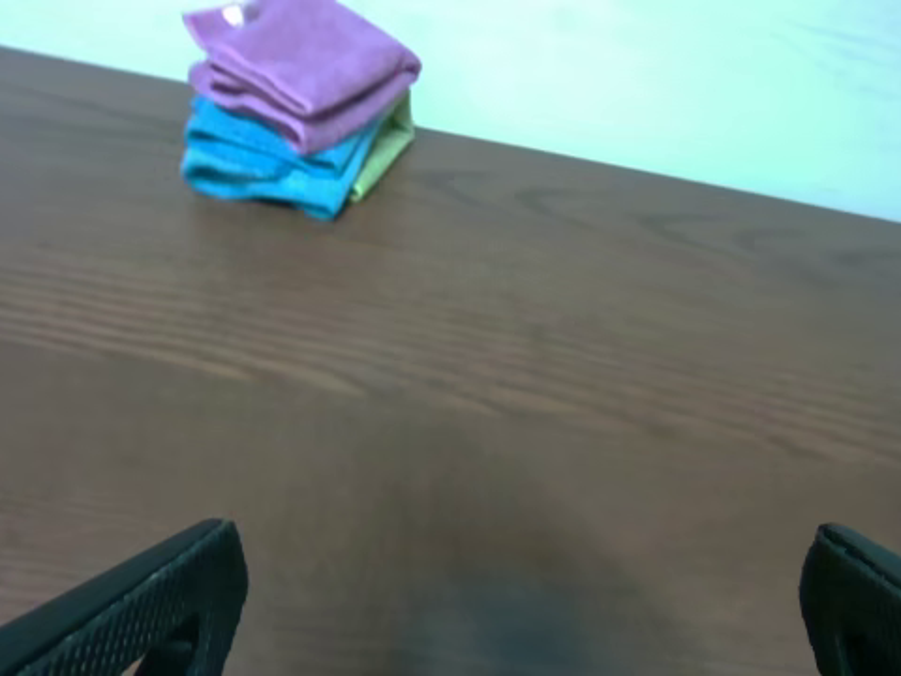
1. how far is the purple cloth at <303, 68> off the gripper line vertically in the hand cam
Report lengths in mm.
It's 56 millimeters up.
2. Is the purple cloth at <303, 68> leftwards compared to the claw?
yes
3. gripper pushed 650 millimeters where it points... still short of the purple cloth at <303, 68>?
no
